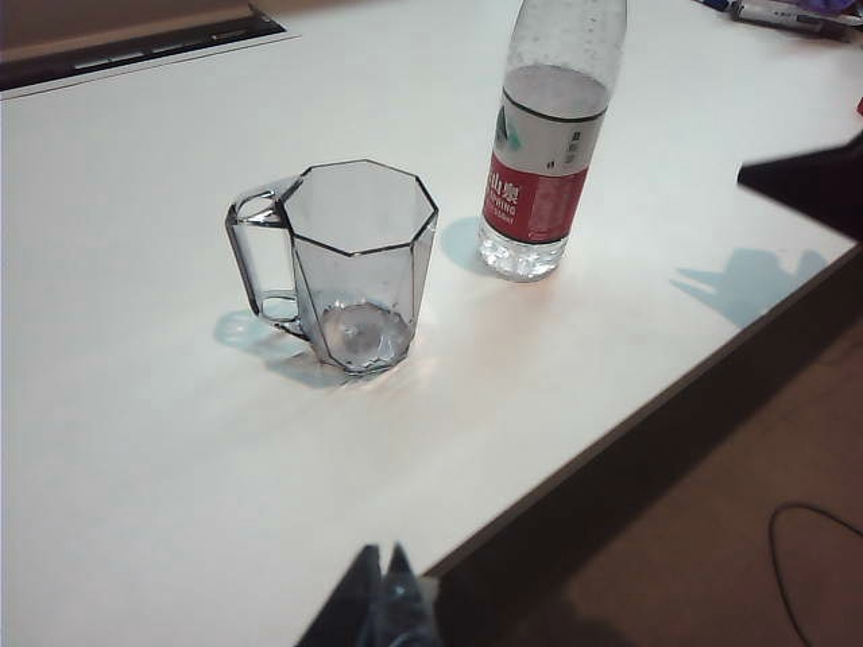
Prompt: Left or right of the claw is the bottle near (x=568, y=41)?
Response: right

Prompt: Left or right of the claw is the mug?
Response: left

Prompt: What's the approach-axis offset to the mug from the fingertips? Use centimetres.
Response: ~25.6 centimeters

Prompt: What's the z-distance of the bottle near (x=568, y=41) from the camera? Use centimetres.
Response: ~32.1 centimeters

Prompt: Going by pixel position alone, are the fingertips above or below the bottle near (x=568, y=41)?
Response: below

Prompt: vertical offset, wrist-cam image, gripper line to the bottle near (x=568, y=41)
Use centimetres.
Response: up by 5.4 centimeters

